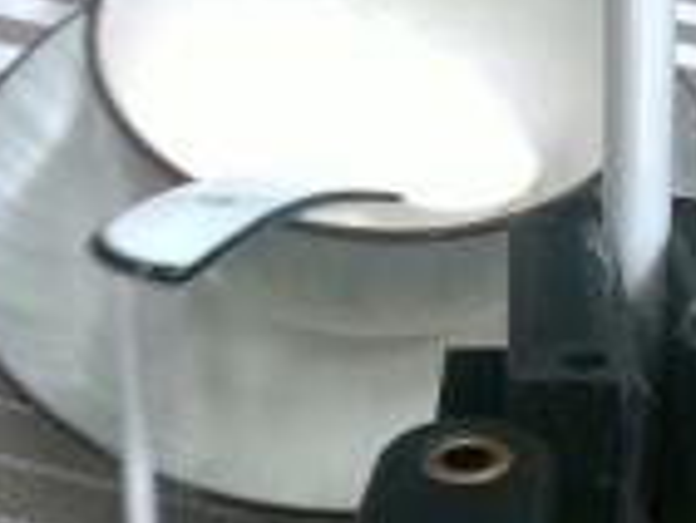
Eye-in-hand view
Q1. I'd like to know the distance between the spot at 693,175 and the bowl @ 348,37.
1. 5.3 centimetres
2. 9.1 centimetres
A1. 2

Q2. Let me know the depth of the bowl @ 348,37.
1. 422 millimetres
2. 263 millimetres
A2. 2

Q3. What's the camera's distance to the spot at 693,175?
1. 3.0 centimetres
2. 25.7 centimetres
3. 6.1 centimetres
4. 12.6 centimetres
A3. 2

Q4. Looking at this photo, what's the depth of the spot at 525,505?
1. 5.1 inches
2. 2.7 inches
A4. 2

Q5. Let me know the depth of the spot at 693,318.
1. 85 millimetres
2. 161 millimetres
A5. 1

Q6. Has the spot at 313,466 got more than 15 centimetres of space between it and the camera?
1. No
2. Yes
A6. 2

